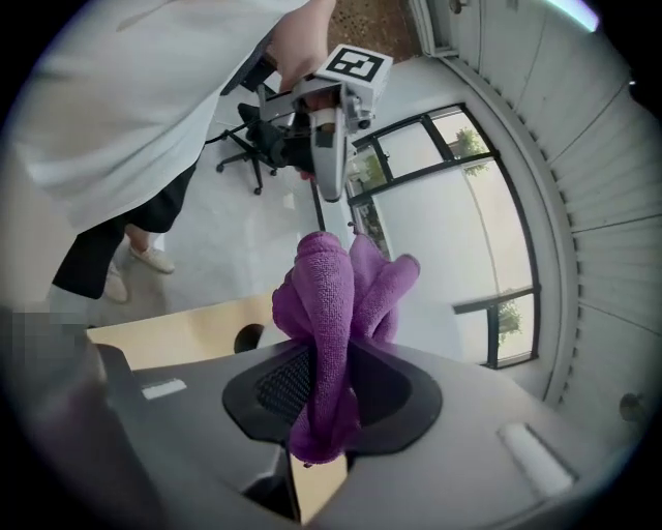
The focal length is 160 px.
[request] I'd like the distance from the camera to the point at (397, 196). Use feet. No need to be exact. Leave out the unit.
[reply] 6
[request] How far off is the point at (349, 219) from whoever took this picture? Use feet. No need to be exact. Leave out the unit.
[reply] 7
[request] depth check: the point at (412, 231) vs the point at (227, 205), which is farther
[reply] point at (412, 231)
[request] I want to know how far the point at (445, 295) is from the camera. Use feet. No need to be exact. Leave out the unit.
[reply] 5
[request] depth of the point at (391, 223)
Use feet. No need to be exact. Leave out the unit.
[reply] 6
